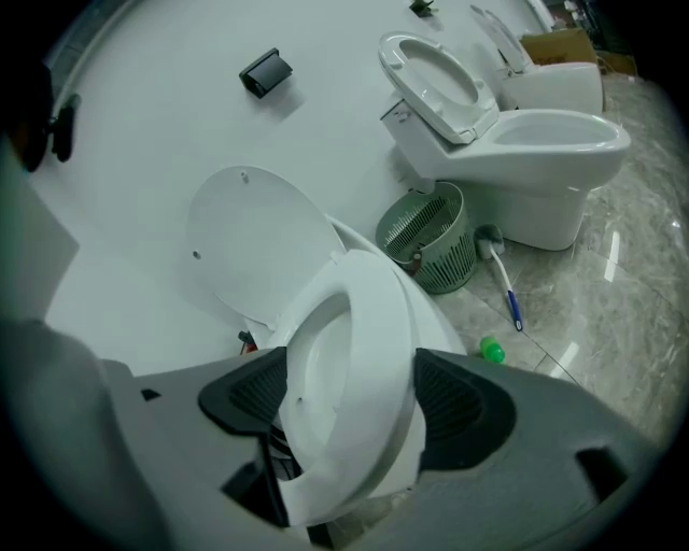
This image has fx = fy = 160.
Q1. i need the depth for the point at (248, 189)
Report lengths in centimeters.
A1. 33.8 centimeters

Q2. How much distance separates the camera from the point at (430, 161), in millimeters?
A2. 490 millimeters

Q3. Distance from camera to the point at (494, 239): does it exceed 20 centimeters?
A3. Yes

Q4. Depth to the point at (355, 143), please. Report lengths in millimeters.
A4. 612 millimeters

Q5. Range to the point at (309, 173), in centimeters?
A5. 63.0 centimeters

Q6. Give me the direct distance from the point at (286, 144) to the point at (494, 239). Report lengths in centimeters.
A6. 86.2 centimeters

